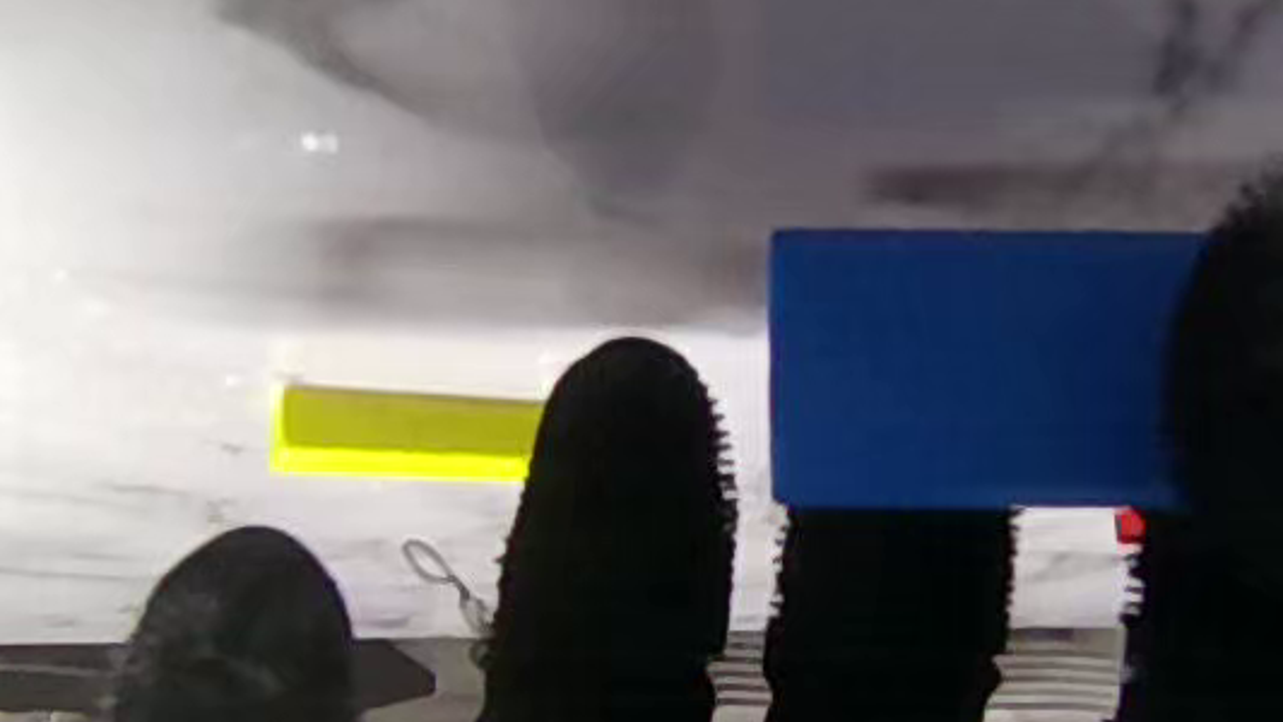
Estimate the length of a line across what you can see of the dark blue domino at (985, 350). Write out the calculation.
Actual span ≈ 2.3 cm
Endpoints: (985, 232), (985, 511)
Span in pixels = 511 − 232 = 279 px
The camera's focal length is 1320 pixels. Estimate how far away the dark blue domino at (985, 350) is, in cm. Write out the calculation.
Depth = focal length × actual span ÷ span in pixels = 1320 × 2.3 ÷ 279 = 10.9 cm
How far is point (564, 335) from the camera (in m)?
0.142
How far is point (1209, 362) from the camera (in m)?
0.084
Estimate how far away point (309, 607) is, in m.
0.116
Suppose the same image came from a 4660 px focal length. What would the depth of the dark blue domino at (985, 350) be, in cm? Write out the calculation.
Depth = focal length × actual span ÷ span in pixels = 4660 × 2.3 ÷ 279 = 38.4 cm
